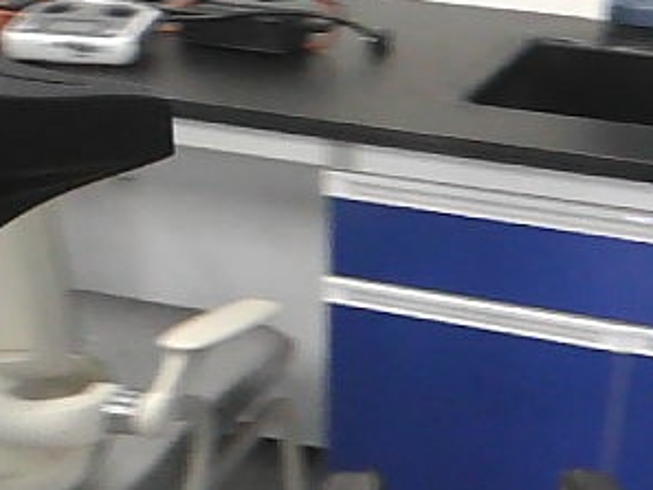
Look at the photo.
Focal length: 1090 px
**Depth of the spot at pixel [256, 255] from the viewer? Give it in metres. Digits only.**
1.740

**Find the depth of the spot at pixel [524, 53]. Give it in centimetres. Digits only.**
163.2

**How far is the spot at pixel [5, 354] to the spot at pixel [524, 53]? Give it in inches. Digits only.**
35.4

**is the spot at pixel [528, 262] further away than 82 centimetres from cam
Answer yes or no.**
yes

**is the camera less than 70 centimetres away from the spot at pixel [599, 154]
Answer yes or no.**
no

